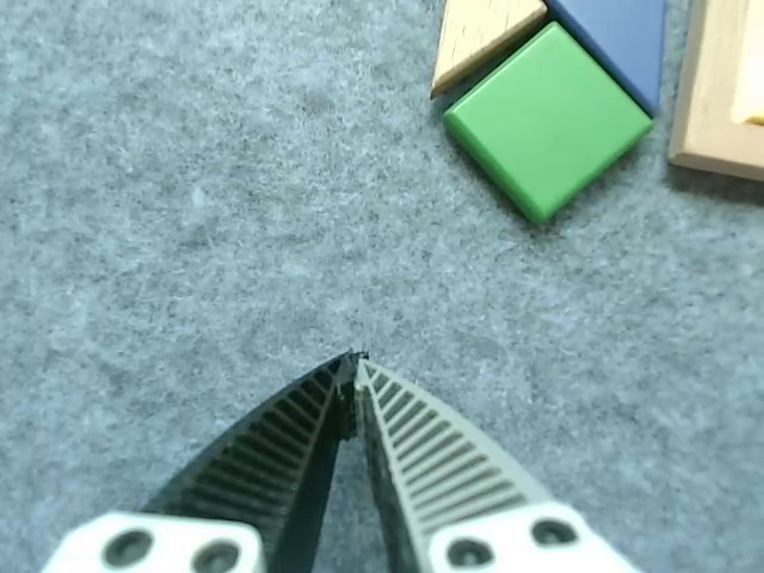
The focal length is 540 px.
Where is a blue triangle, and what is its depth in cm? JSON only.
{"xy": [618, 30], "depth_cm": 12.8}
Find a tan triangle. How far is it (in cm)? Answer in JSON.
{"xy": [479, 26], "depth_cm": 13.0}
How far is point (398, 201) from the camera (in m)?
0.136
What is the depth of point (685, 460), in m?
0.127
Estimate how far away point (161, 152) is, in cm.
14.0
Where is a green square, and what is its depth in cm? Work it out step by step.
Pixel: (547, 122)
Edges: (490, 173), (603, 69)
Span in pixels = sqrt((603 - 490)**2 + (173 - 69)**2) = 154 px
Actual span ~ 3.6 cm
Depth = focal length * actual span / span in pixels = 540 * 3.6 / 154 = 12.6 cm
